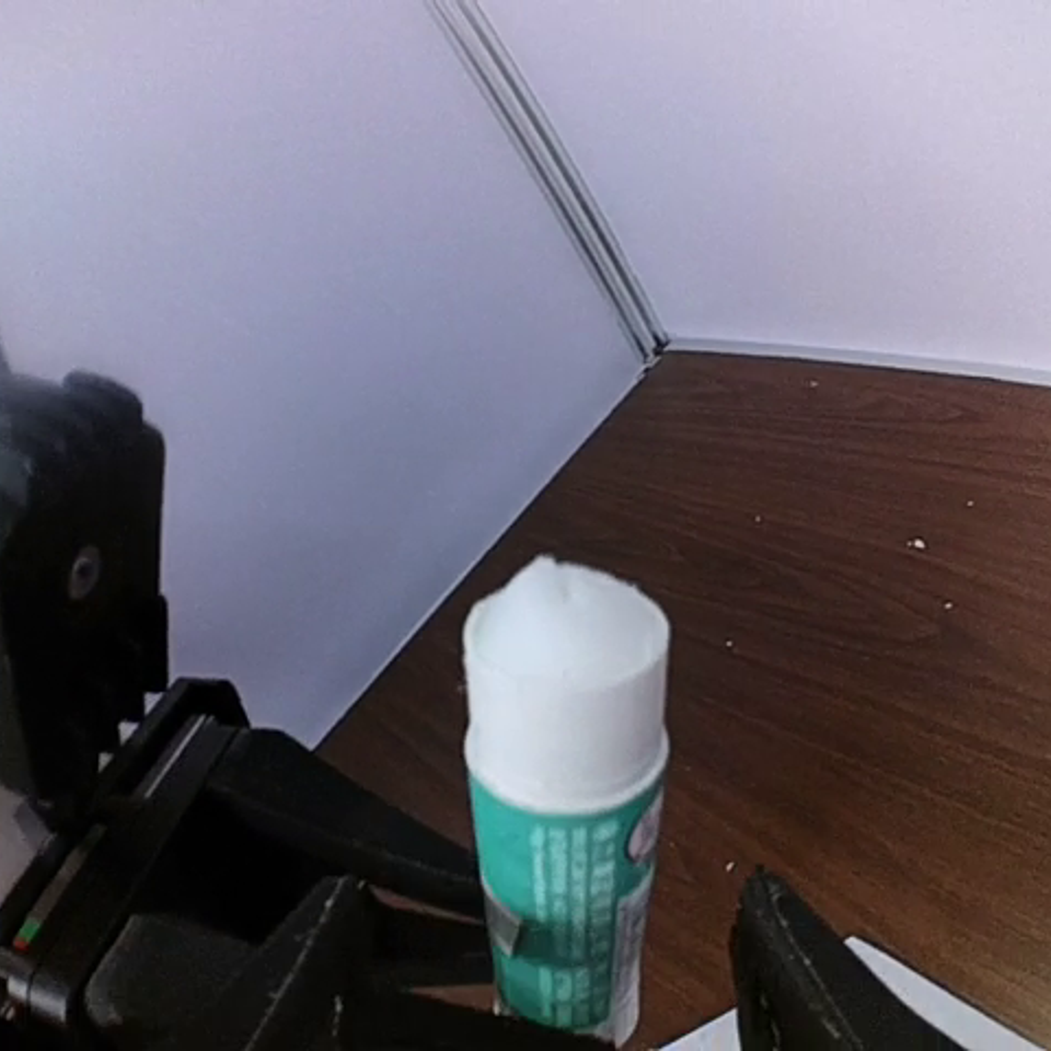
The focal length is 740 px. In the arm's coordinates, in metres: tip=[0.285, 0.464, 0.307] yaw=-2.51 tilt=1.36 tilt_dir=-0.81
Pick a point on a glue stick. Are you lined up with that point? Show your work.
Glue stick: pixel (568, 644)
Going straight down, the gripper lands at: (549, 918)
Gap right in the image ≈ 0.023 m
Gap up in the image ≈ 0.010 m
Image right, in the arm's axes = (cos(yaw), sin(yaw)) = (cos(-2.51), sin(-2.51)) = (-0.807, -0.590)
Image up, in the arm's axes = (-sin(yaw), cos(yaw)) = (0.590, -0.807)
Move = gap right · image right + gap up · image up = 0.023 · (-0.807, -0.590) + 0.010 · (0.590, -0.807) = (-0.013, -0.022) m
Goal = tip + move = (0.285, 0.464) + (-0.013, -0.022) = (0.272, 0.442) m
Distance to move = √((-0.013)² + (-0.022)²) = 0.026 m
Lined up (within 0.02 m)? 0.026 ≥ 0.02, so no
